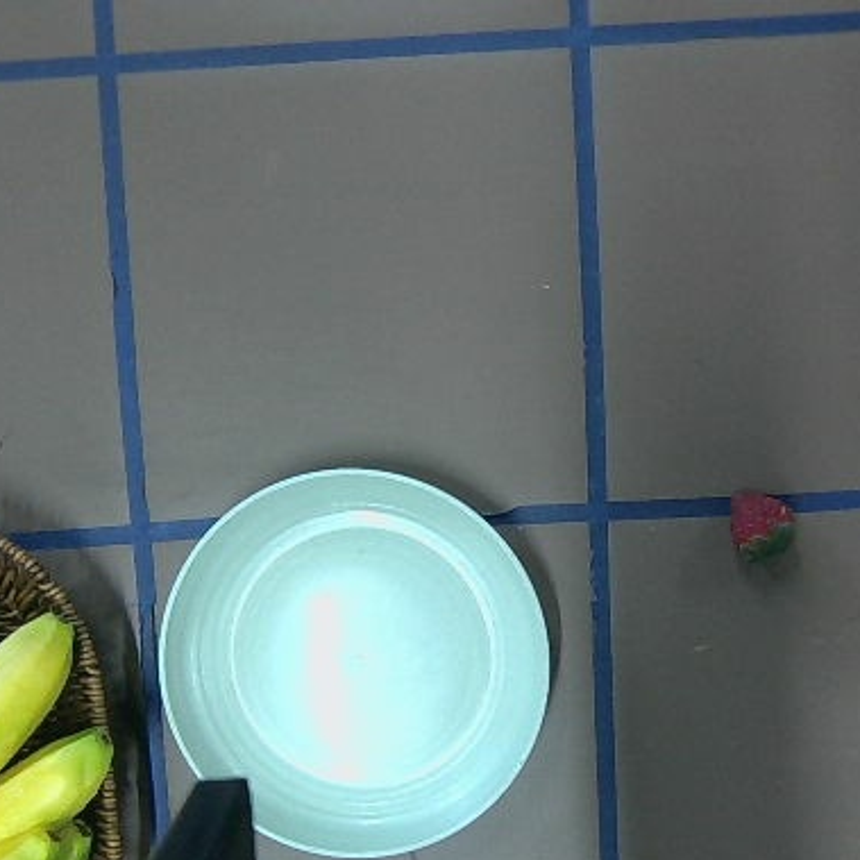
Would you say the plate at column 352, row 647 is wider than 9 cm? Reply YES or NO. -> YES
